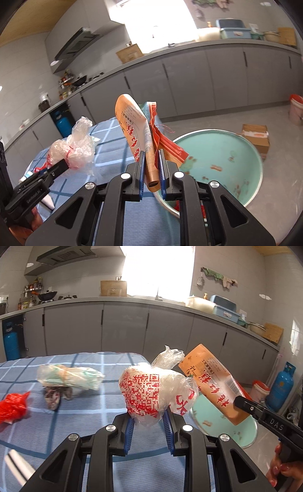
Are the camera and the orange packet located at <212, 382> separated by more than 0.1 m?
yep
At what distance from the camera does the spot at <179, 278> appear (meters)? Tell me briefly.
Depth: 1.365 m.
Tell me whether the spot at <231, 395> is closer to the camera than the dark crumpled scrap located at <56, 396>.
yep
Please verify whether the lens is less than 0.72 m from the spot at <223, 337>.
nope
closest to cam between the spot at <161, 374> and the blue checked tablecloth located at <87, 423>? Tell me briefly.
The spot at <161, 374> is closer to the camera.
Which object, the spot at <210, 373> or the spot at <150, 314>, has more distance to the camera? Tell me briefly.
The spot at <150, 314> is farther.
What distance separates the spot at <109, 344> from the camera (meters)? Tell me briefly.
Maybe 1.186 m.
